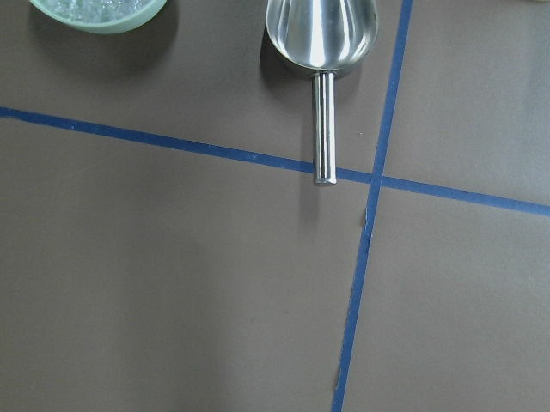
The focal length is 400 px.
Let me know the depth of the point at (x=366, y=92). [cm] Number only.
38
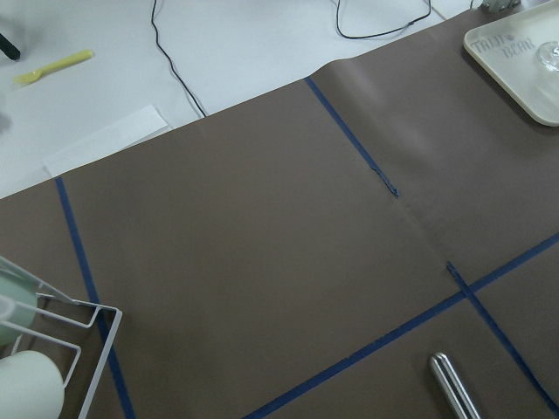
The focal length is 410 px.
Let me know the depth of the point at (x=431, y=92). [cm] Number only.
64
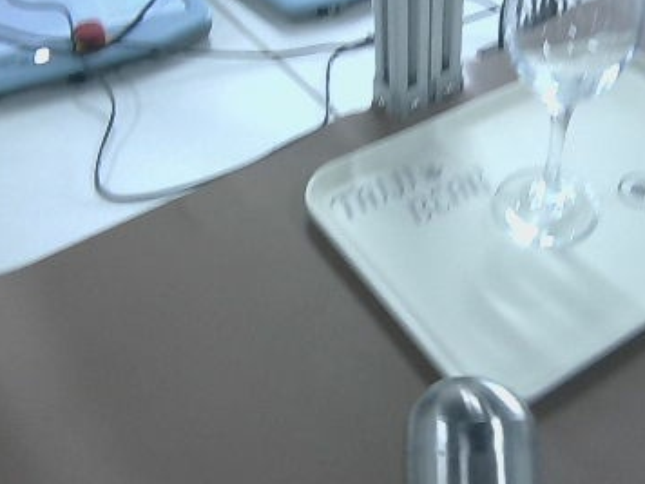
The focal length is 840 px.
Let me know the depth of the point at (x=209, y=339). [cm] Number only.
50
